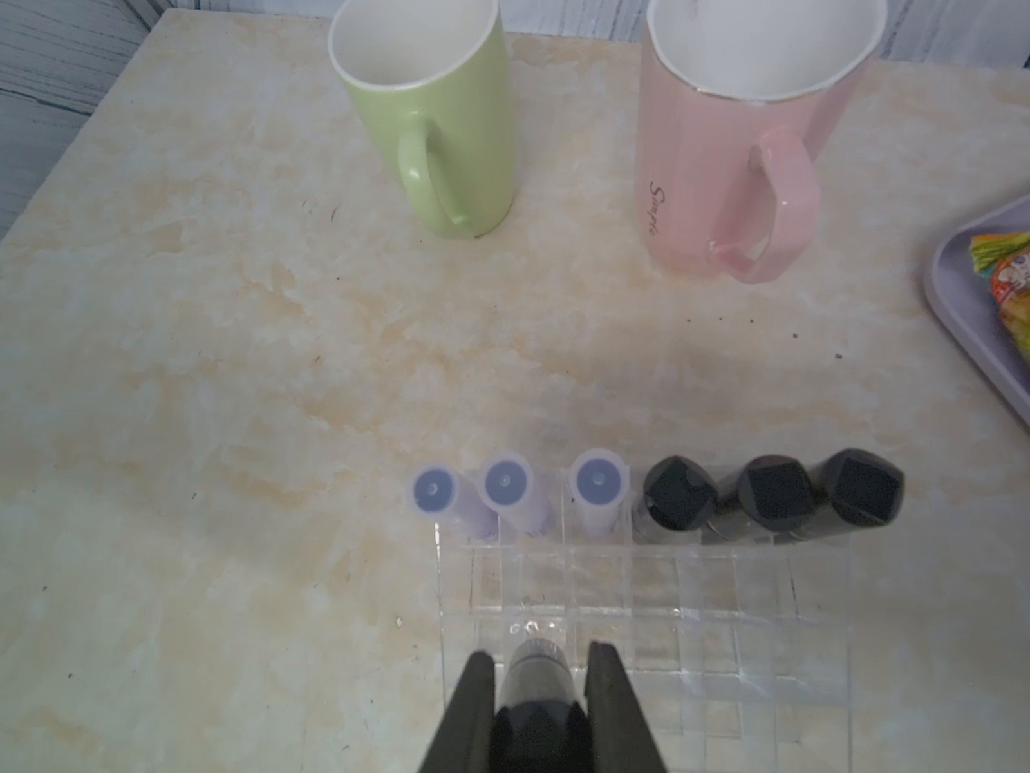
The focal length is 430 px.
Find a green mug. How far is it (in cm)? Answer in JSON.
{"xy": [418, 55], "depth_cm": 22.4}
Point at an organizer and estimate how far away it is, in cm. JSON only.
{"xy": [723, 621], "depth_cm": 19.6}
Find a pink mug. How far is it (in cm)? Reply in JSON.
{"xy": [749, 71], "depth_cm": 19.9}
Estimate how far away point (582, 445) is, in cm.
23.1
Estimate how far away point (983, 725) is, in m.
0.174
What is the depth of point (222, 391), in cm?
27.4
